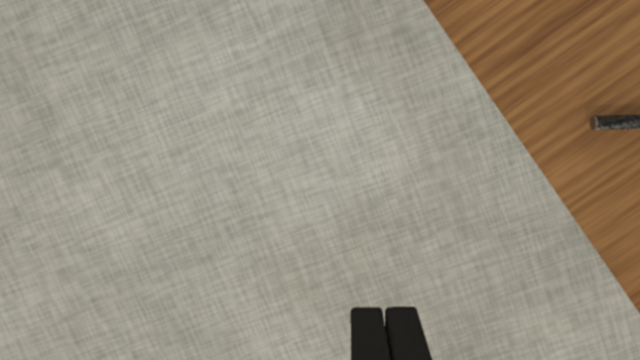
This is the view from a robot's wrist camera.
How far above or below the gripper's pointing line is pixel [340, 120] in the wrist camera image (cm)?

up by 5.4

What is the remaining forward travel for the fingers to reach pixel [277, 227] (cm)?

13.3

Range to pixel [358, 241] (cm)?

27.4

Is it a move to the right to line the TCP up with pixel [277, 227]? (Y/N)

N

